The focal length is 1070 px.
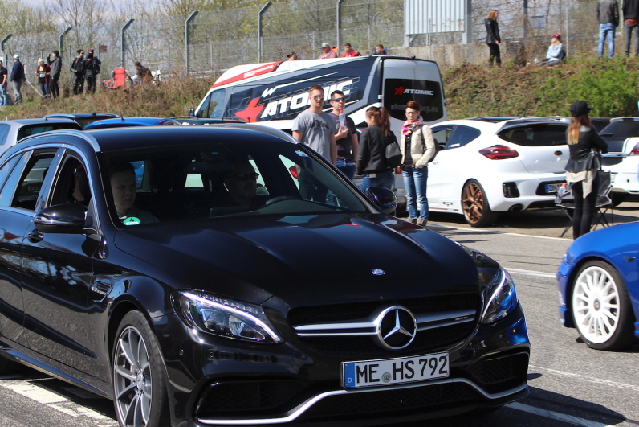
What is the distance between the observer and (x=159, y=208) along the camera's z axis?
18.8ft

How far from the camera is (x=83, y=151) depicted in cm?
613

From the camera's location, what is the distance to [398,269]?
495cm

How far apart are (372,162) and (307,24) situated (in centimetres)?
2009

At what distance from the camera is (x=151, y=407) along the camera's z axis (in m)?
4.93

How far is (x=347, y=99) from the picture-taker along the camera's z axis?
2032 cm

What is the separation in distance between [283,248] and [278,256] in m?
0.10

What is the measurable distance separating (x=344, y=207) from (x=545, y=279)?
529 centimetres

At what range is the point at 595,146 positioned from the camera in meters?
13.4

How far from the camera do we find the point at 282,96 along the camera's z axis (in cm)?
2270

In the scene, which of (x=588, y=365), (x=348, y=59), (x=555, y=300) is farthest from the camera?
(x=348, y=59)

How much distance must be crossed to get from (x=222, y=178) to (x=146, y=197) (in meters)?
0.45

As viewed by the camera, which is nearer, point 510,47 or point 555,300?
point 555,300

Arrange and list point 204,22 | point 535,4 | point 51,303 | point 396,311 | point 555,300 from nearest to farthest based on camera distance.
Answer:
point 396,311 < point 51,303 < point 555,300 < point 535,4 < point 204,22

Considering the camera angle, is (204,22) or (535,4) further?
(204,22)

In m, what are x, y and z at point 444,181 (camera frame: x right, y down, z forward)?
(1.98, -0.51, 16.88)

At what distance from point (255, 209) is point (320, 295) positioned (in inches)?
51.2

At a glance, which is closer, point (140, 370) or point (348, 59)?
point (140, 370)

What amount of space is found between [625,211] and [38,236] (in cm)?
1329

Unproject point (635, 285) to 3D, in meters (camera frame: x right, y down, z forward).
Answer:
(2.16, 0.49, 7.24)

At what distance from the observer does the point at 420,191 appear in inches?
614

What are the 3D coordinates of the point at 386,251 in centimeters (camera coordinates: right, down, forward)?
(32, 18, 514)

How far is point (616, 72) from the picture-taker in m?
23.9
